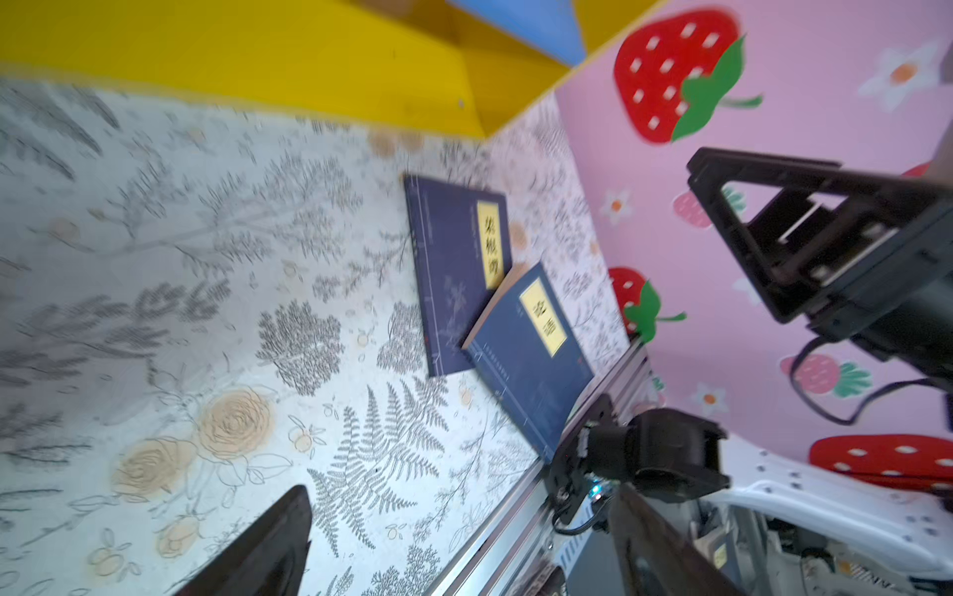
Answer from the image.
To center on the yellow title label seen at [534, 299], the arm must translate right.
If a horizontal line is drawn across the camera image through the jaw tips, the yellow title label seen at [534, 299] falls above it.
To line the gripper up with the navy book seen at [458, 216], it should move 0.0 centimeters left and 1.5 centimeters up.
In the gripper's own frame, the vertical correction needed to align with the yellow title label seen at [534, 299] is 6.7 centimeters down.
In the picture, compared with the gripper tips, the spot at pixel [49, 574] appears lower.
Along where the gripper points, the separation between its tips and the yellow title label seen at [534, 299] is 27.9 centimeters.
